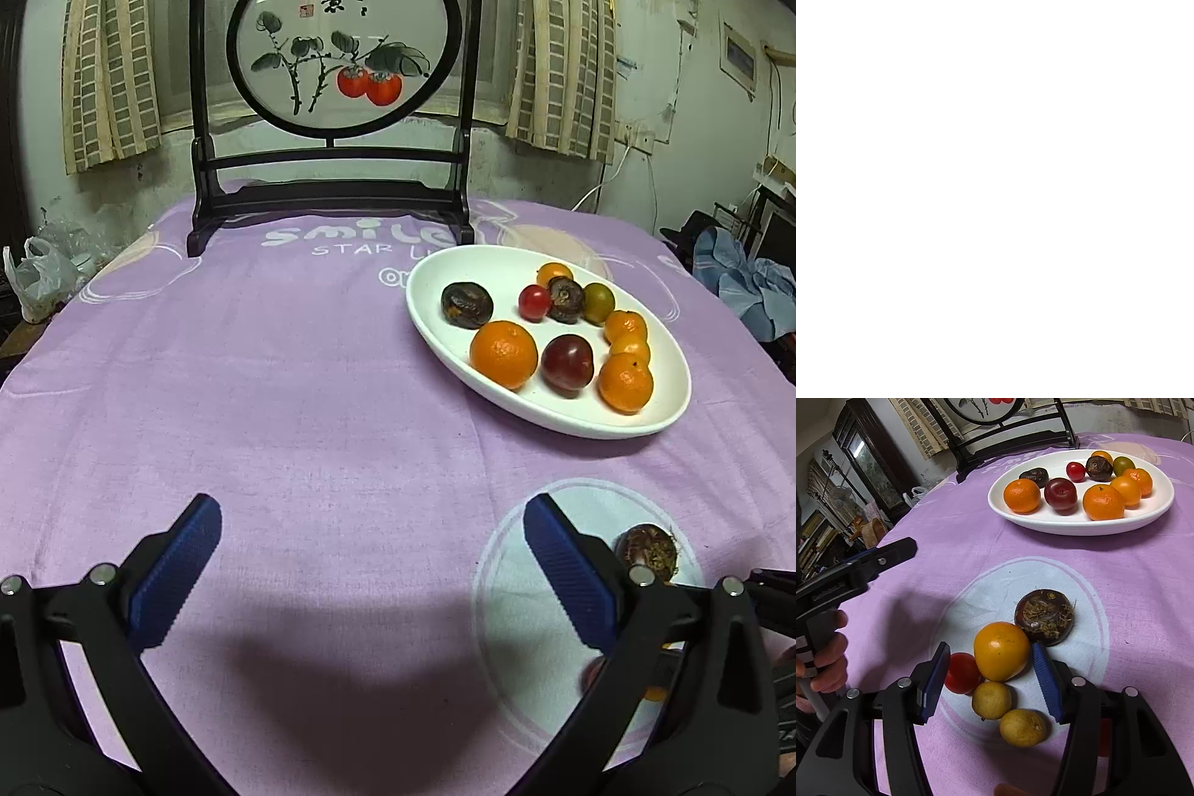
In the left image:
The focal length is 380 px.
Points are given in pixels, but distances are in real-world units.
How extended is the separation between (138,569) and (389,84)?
472mm

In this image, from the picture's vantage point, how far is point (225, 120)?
0.758 metres

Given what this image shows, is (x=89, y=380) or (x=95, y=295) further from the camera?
(x=95, y=295)

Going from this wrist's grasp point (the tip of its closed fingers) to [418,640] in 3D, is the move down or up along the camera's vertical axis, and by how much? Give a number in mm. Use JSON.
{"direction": "down", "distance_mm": 75}

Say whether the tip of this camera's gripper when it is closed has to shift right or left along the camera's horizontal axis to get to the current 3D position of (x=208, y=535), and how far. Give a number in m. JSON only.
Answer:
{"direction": "left", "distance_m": 0.045}

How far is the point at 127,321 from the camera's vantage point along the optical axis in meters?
0.268

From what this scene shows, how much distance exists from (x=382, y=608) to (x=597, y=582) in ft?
0.361

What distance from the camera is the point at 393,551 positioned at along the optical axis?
0.172 meters

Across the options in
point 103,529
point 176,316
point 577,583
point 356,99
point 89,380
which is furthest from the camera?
point 356,99

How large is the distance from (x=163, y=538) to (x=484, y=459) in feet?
0.572

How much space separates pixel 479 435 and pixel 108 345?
297 mm

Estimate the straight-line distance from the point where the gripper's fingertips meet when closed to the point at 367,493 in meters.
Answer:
0.064

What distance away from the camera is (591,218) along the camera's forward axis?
555 mm

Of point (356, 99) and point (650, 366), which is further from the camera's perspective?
point (356, 99)

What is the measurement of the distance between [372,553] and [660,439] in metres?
0.228

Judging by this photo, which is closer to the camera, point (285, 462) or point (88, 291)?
point (285, 462)

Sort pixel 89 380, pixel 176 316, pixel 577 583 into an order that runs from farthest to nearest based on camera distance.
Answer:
1. pixel 176 316
2. pixel 89 380
3. pixel 577 583

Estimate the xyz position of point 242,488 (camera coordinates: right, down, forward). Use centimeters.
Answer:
(-8.2, 4.9, 18.4)

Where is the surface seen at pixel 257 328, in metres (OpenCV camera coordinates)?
(-0.111, -0.055, 0.280)

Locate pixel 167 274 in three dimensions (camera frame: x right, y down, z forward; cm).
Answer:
(-24.4, -13.2, 33.3)

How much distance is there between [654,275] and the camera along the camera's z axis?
1.393 feet

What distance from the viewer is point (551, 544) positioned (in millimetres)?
93

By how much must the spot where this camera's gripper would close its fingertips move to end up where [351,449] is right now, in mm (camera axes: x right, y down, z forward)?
(-17, -2, 79)

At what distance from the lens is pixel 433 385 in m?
0.253

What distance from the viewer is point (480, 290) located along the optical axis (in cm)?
29.6

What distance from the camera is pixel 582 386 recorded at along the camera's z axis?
23.7cm

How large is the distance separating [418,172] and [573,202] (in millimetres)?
525
